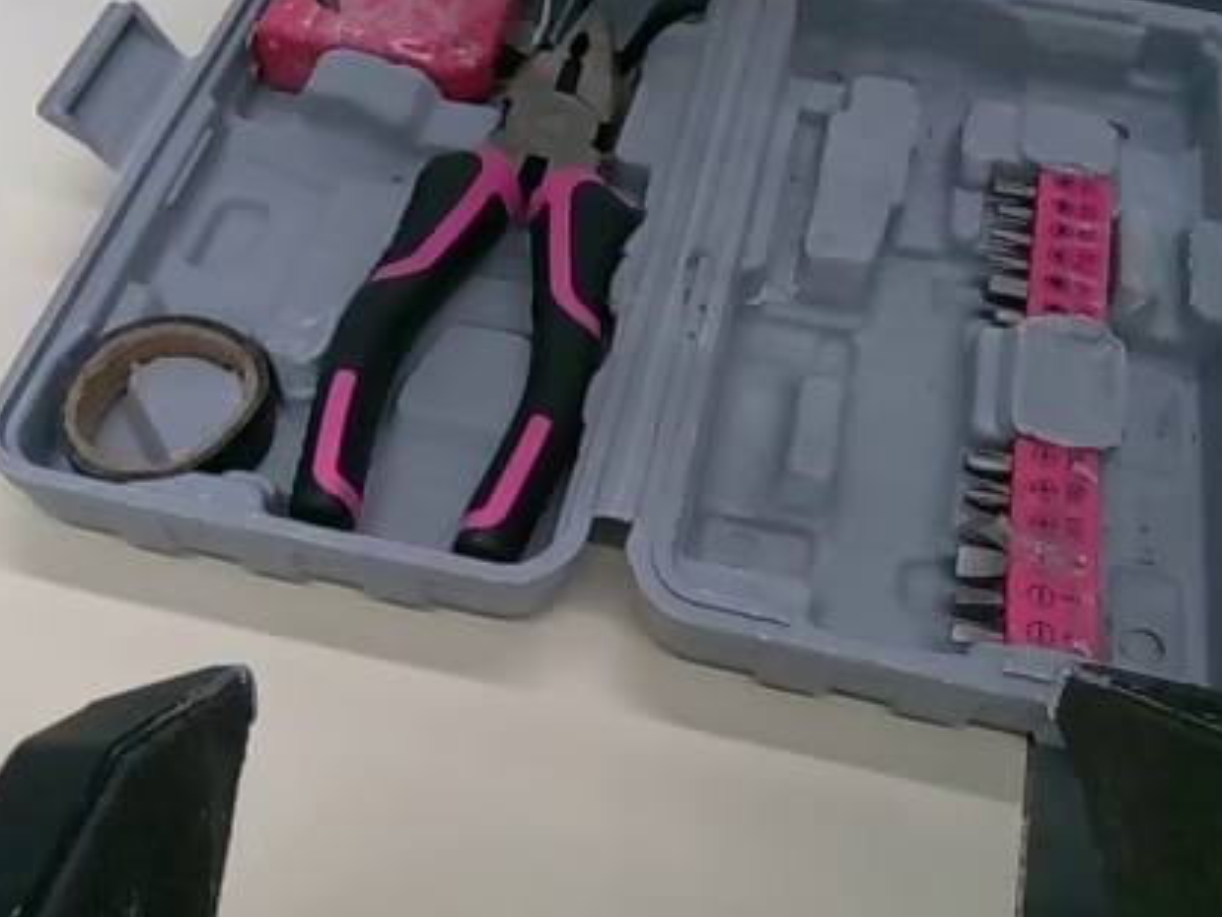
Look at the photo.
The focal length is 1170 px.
Should a planner that only sees the right half of the picture be able to grasp the tape roll?
no
Starting at the middle of the photo, does the path to the tape roll head away from or towards the right border?
away from
